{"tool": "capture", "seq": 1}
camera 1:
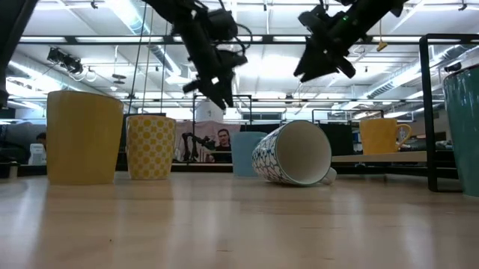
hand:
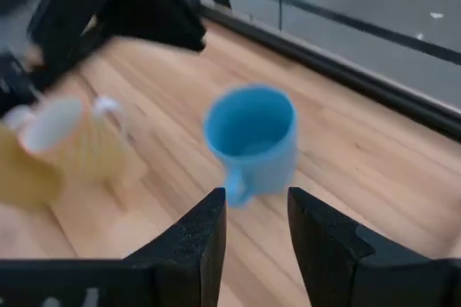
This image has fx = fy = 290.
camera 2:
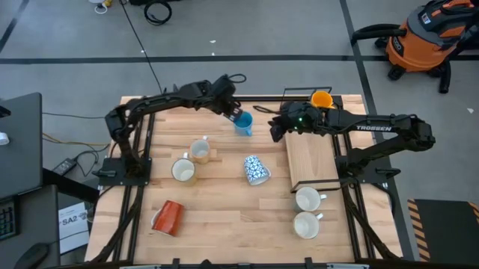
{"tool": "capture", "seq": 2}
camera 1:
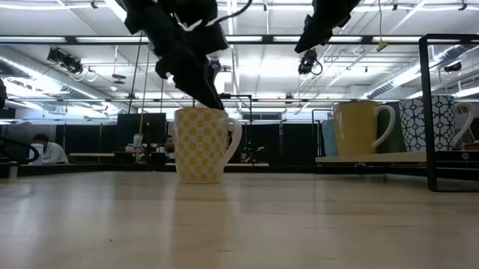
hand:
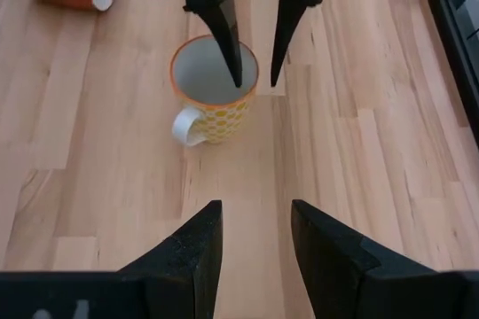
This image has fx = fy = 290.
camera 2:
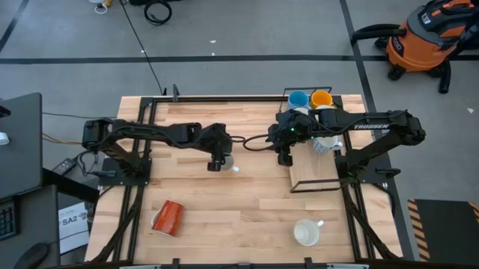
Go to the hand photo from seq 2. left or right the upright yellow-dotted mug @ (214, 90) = left
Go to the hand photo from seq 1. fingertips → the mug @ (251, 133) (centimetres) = 23
